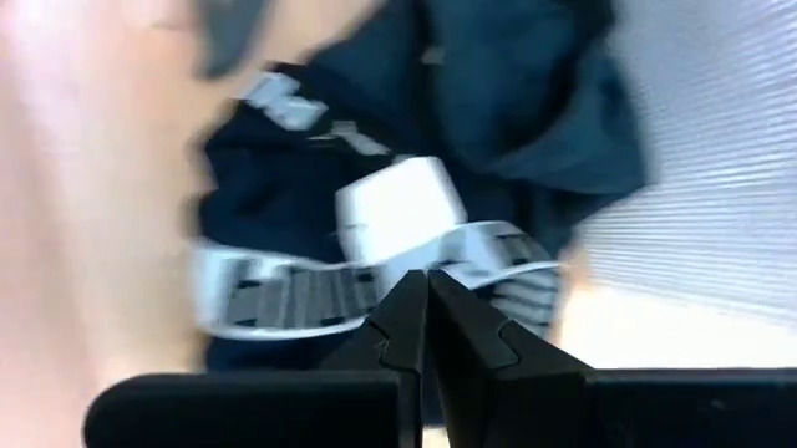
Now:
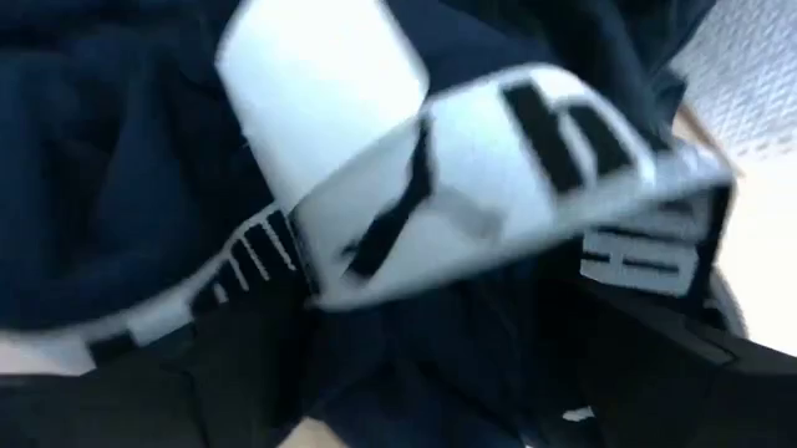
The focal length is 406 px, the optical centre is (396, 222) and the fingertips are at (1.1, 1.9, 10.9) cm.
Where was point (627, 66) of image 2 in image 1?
[543, 225]
